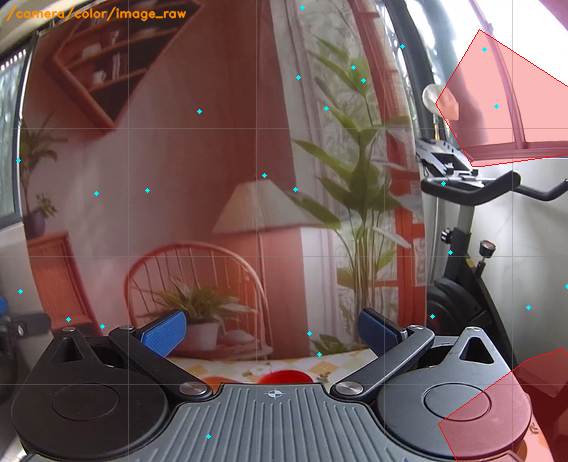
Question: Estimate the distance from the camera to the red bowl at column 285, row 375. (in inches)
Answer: Around 20.2 in.

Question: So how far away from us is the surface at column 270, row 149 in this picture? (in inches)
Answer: About 25.2 in.

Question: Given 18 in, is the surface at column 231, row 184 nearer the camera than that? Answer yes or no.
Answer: no

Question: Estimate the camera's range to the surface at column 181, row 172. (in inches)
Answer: Close to 24.6 in.

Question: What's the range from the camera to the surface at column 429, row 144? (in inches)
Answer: Roughly 29.3 in from the viewpoint.

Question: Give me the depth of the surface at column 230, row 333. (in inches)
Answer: It's 29.7 in away.

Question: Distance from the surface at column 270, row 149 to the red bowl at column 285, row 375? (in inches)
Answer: 21.0 in or so.

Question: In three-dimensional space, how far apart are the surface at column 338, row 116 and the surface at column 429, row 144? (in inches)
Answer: 14.7 in or so.

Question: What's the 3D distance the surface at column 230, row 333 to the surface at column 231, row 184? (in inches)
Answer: Straight line: 16.7 in.

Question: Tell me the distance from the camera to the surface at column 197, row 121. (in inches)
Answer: Maybe 23.7 in.

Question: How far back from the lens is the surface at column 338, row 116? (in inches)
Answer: Estimated at 25.4 in.

